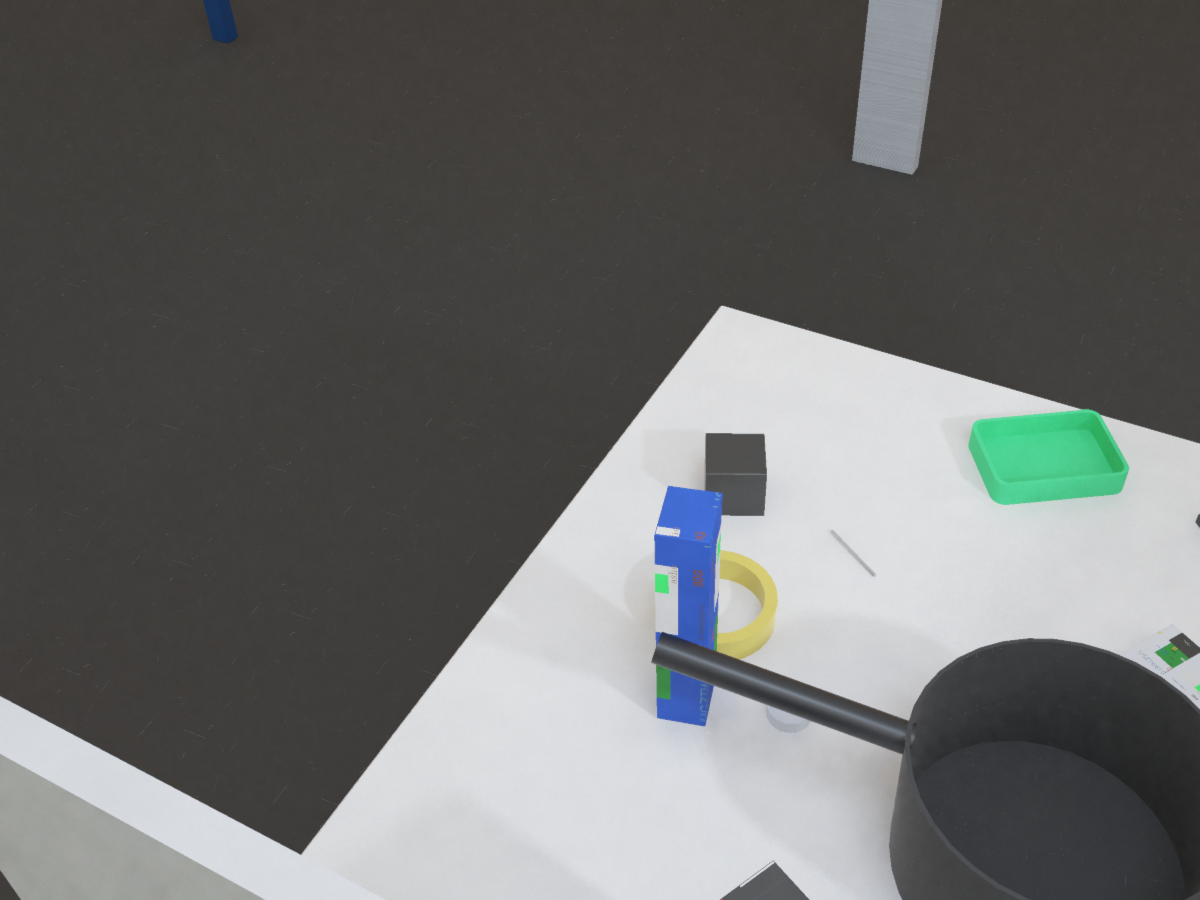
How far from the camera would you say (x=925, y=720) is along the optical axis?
34.51 inches

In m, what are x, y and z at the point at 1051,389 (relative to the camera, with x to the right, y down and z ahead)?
(0.761, -0.102, 2.209)

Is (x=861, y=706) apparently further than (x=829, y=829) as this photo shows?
No

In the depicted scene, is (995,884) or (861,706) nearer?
(995,884)

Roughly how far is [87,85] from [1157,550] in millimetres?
2822

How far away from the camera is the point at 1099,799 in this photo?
911mm

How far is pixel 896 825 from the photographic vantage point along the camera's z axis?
0.857m

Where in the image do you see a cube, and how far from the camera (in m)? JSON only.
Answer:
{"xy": [737, 471], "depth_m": 1.093}

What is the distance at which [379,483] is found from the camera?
6.915ft

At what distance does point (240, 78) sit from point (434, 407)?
1.337m

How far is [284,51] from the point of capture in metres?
3.222

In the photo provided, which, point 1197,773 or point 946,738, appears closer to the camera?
point 1197,773

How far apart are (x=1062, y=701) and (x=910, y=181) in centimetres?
194.9

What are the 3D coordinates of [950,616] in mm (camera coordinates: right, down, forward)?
(277, 132, 1038)

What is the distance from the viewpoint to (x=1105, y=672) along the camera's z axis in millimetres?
875

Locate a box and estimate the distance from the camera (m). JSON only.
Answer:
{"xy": [687, 593], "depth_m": 0.871}

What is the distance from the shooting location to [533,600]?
1.066m

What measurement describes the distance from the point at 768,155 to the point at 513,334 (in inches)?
30.66

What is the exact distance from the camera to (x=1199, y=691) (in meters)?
0.932
